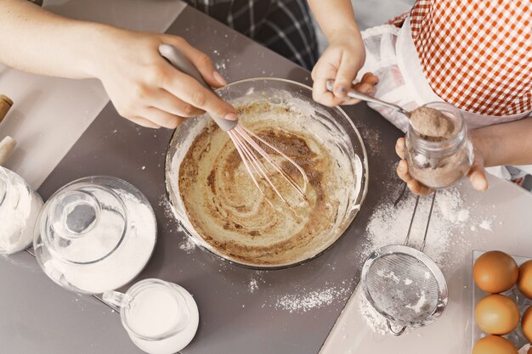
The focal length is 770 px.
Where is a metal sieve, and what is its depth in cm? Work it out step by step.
Position in the image: (405, 283)
Edge pixels: (400, 196), (405, 328)
Apparent span = √((405 - 400)² + (328 - 196)²) = 132 px
Real span ≈ 16.5 cm
Depth = focal length × real span / apparent span = 770 × 16.5 / 132 = 96.2 cm
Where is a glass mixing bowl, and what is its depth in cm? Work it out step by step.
Position in the image: (325, 134)
Edge pixels: (166, 161), (365, 156)
Apparent span = √((365 - 166)² + (161 - 156)²) = 199 px
Real span ≈ 25.5 cm
Depth = focal length × real span / apparent span = 770 × 25.5 / 199 = 98.7 cm
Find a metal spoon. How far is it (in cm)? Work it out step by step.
Position in the image: (414, 117)
Edge pixels: (327, 83), (453, 131)
Apparent span = √((453 - 327)² + (131 - 83)²) = 135 px
Real span ≈ 14.4 cm
Depth = focal length × real span / apparent span = 770 × 14.4 / 135 = 82.1 cm
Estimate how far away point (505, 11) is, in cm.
89.9
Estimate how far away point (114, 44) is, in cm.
85.9
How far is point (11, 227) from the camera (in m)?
0.936
